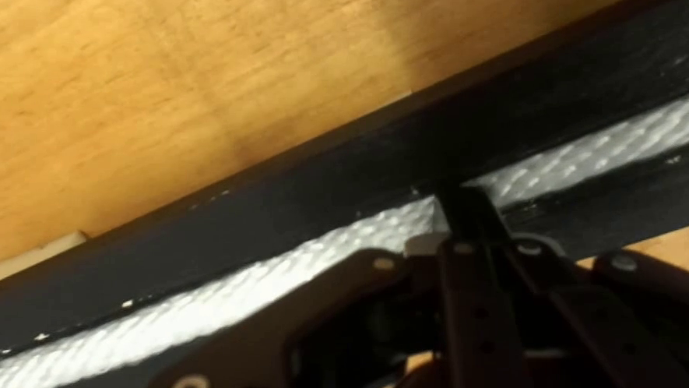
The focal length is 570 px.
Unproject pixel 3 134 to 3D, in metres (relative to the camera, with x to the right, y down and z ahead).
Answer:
(-0.148, -0.026, 0.253)

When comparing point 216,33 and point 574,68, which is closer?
point 574,68

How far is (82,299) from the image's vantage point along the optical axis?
0.211m

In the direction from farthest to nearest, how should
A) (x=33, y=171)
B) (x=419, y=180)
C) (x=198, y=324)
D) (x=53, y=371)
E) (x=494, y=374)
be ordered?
1. (x=33, y=171)
2. (x=53, y=371)
3. (x=198, y=324)
4. (x=419, y=180)
5. (x=494, y=374)

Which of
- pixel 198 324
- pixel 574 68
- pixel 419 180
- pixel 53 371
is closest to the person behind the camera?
pixel 574 68

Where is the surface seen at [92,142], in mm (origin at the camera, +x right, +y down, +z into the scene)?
(-108, -22, 248)

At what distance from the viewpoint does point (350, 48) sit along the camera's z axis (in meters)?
0.209

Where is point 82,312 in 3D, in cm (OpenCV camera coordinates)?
(-9.5, 4.3, 21.4)

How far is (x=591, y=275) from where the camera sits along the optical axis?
0.122 m

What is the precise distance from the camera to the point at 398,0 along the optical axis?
0.649 feet

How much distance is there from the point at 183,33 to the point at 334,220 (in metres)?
0.098

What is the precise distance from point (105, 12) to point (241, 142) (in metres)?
0.071

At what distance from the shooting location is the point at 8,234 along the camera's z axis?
281 millimetres

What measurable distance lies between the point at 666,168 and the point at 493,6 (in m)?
0.079

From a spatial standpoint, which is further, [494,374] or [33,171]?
[33,171]

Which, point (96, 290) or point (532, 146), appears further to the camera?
point (96, 290)

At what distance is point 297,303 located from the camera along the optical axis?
108 millimetres

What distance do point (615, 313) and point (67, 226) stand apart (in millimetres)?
248

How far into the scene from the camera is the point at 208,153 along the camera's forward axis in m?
0.241

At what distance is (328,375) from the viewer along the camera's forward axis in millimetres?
108

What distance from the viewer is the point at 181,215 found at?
7.37 inches

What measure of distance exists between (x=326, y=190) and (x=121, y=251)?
76mm

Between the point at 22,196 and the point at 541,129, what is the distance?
0.761 ft
